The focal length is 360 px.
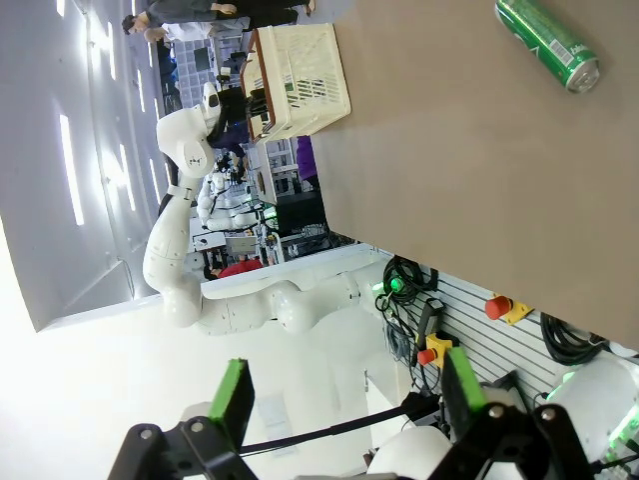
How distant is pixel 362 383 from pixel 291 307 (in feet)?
5.217

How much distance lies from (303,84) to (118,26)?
5788 mm

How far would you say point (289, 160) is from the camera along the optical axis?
4260 millimetres

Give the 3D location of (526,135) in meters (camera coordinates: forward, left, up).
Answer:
(0.392, -0.265, 0.144)

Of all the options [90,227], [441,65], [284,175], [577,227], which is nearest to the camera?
[577,227]

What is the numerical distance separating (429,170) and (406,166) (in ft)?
0.252

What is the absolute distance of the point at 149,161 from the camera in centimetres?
636.2

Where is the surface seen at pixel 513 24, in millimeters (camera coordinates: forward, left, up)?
(289, -206, 236)

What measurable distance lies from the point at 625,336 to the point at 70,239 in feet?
10.961

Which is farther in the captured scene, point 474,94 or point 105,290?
point 105,290

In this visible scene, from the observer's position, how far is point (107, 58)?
3.920 m

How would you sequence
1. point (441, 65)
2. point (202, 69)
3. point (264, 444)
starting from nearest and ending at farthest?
1. point (441, 65)
2. point (264, 444)
3. point (202, 69)

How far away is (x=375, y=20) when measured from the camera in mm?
624

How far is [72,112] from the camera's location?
2.796m

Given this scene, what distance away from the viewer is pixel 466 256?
22.70 inches

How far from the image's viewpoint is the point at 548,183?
37.8 cm

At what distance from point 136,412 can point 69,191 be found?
202.1 cm

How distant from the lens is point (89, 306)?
8.759ft

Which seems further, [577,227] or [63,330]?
[63,330]

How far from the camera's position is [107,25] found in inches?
152.53

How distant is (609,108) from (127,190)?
18.017 feet

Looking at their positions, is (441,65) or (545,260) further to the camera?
(441,65)

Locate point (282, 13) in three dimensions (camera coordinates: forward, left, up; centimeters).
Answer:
(274.3, 33.2, 210.2)
